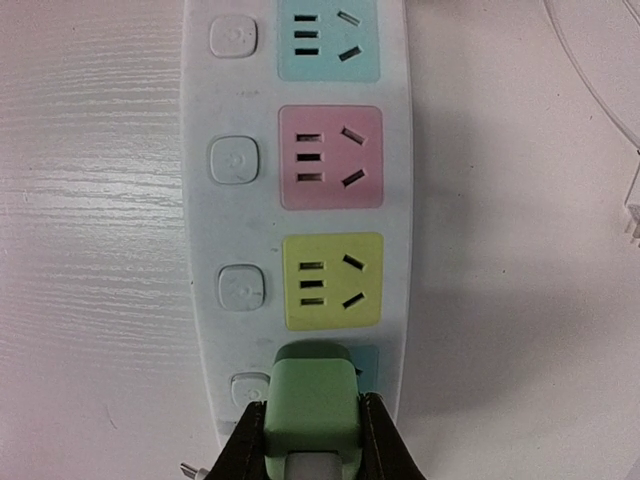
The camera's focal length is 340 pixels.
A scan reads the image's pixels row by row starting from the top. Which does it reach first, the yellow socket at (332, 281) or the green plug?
the yellow socket
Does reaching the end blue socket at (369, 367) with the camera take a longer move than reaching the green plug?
yes
